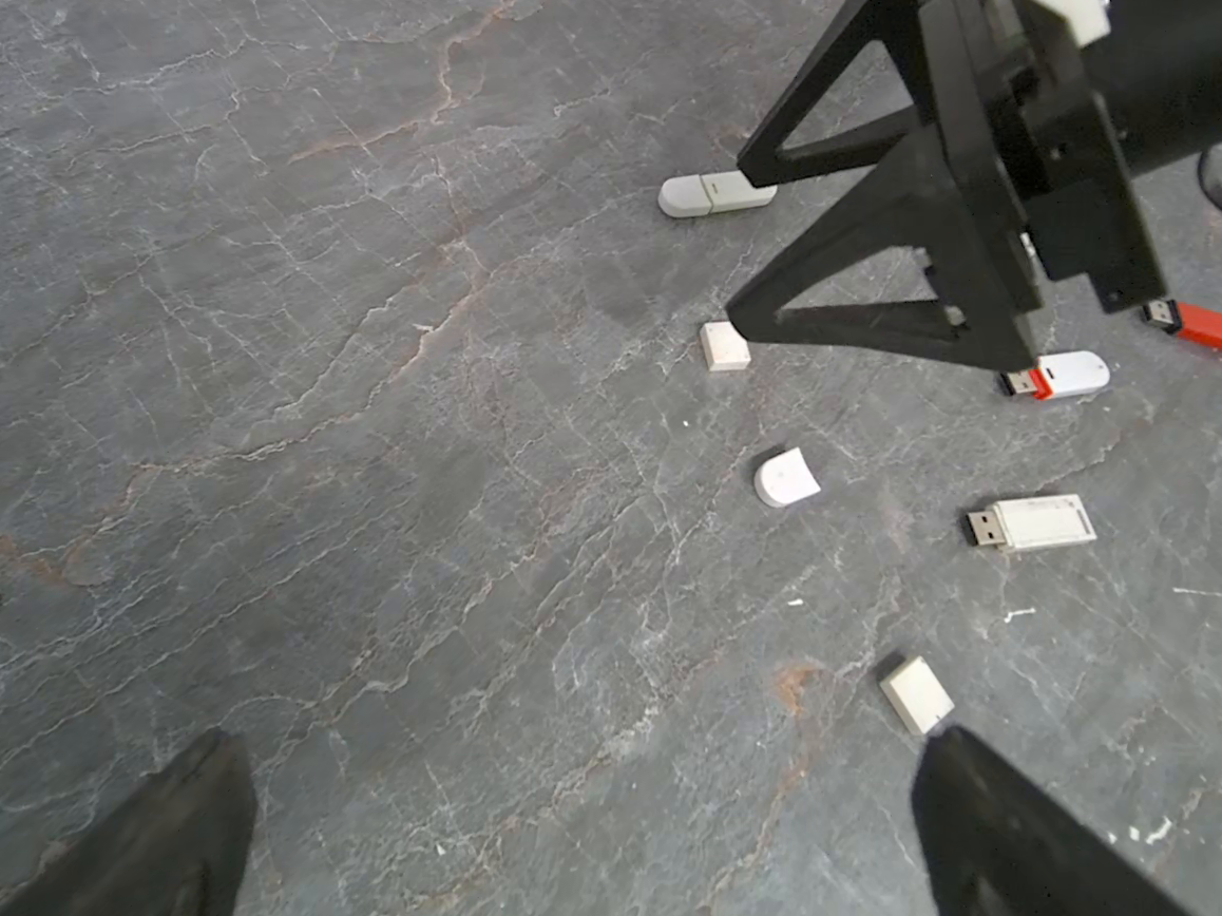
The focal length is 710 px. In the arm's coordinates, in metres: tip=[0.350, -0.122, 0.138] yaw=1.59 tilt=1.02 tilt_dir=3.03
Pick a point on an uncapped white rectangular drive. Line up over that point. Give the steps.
Uncapped white rectangular drive: at (1033, 526)
Spot straight below the gripper: (487, 785)
Gap right in the image: about 0.211 m
Gap up in the image: about 0.084 m
Image right, in the arm's axes = (cos(yaw), sin(yaw)) = (cos(1.59), sin(1.59)) = (-0.019, 1.000)
Image up, in the arm's axes = (-sin(yaw), cos(yaw)) = (-1.000, -0.019)
Move = gap right * image right + gap up * image up = 0.211 * (-0.019, 1.000) + 0.084 * (-1.000, -0.019) = (-0.088, 0.209) m
New position = tip + move = (0.350, -0.122) + (-0.088, 0.209) = (0.262, 0.087) m
Length of the move = sqrt((-0.088)^2 + 0.209^2) = 0.227 m
Lined up before moving (within 0.02 m)? 0.227 >= 0.02, so no
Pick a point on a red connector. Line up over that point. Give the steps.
Red connector: at (1210, 330)
Spot straight below the gripper: (487, 785)
Gap right in the image: about 0.349 m
Gap up in the image: about 0.184 m
Image right, in the arm's axes = (cos(yaw), sin(yaw)) = (cos(1.59), sin(1.59)) = (-0.019, 1.000)
Image up, in the arm's axes = (-sin(yaw), cos(yaw)) = (-1.000, -0.019)
Move = gap right * image right + gap up * image up = 0.349 * (-0.019, 1.000) + 0.184 * (-1.000, -0.019) = (-0.191, 0.346) m
New position = tip + move = (0.350, -0.122) + (-0.191, 0.346) = (0.159, 0.224) m
Length of the move = sqrt((-0.191)^2 + 0.346^2) = 0.395 m
Lined up before moving (within 0.02 m)? 0.395 >= 0.02, so no
